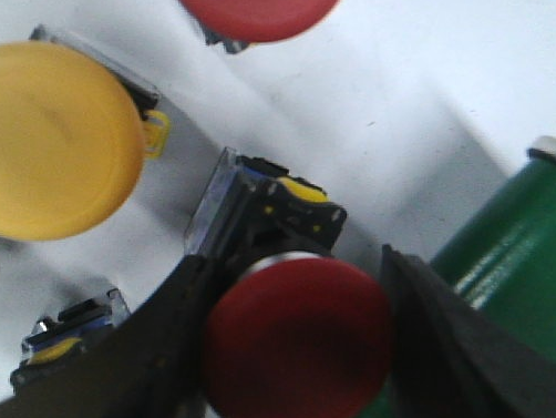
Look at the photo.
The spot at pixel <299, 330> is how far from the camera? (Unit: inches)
4.1 in.
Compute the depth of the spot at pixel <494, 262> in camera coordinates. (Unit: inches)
5.6 in.
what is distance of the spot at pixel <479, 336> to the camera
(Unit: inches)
3.4 in.
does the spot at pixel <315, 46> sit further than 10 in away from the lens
No.
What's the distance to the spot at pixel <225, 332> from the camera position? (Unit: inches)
4.1 in.
